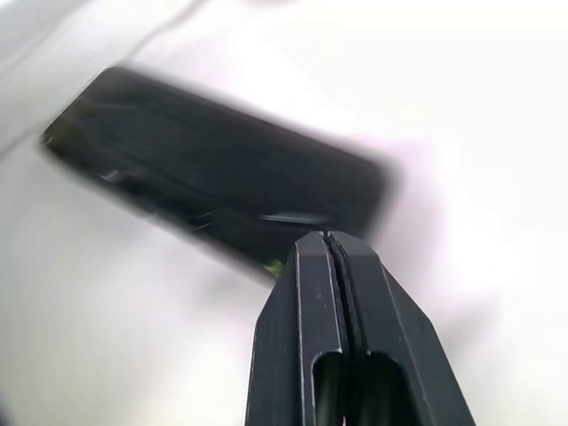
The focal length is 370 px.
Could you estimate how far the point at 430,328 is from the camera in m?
0.065

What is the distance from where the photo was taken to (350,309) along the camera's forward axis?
0.066m

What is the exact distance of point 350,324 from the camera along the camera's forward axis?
64 millimetres

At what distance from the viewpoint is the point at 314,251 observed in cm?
7.8

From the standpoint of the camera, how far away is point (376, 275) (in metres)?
0.072

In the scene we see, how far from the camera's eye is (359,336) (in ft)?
0.200

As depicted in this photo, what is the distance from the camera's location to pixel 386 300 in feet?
0.219

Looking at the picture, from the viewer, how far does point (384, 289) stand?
69 millimetres

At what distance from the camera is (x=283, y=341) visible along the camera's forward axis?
6.1cm
